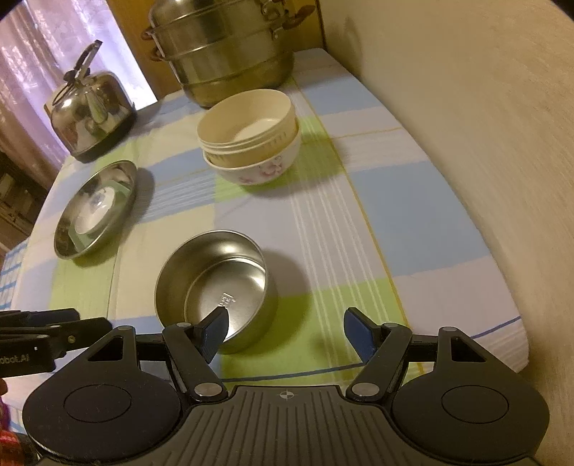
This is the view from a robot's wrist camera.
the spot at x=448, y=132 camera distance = 25.5 cm
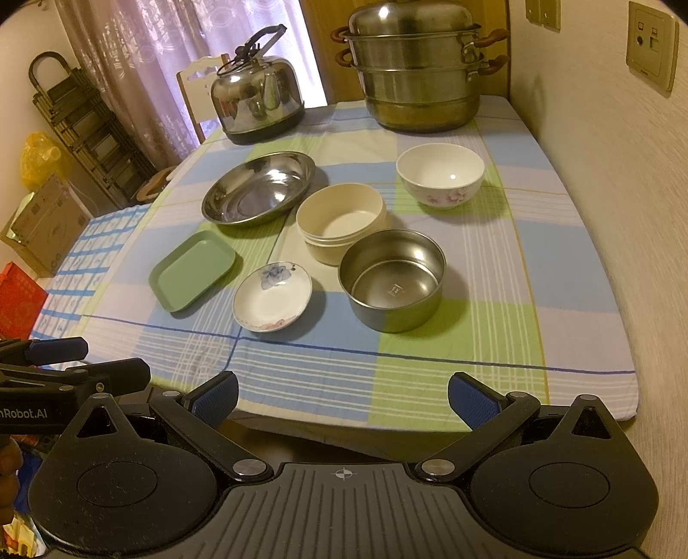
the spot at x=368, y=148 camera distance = 58.1 cm
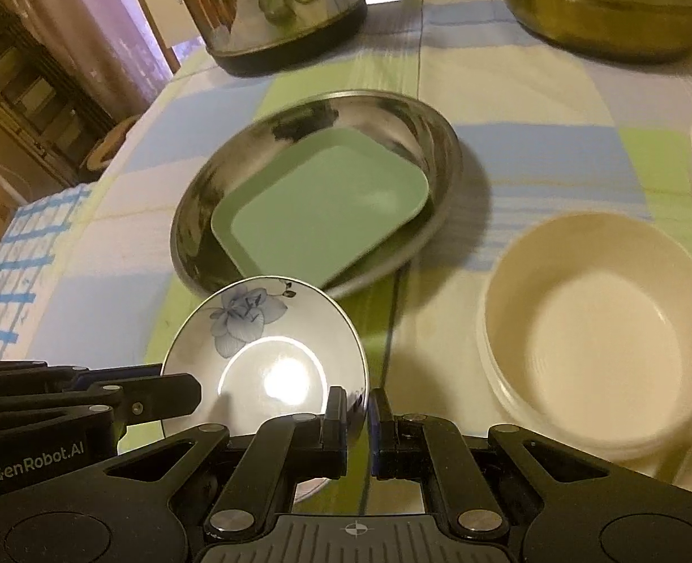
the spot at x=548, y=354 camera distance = 20.1 cm
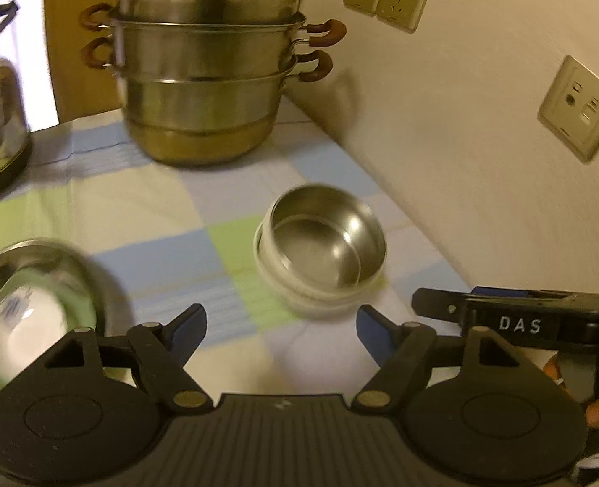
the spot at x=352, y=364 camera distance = 30.1 cm
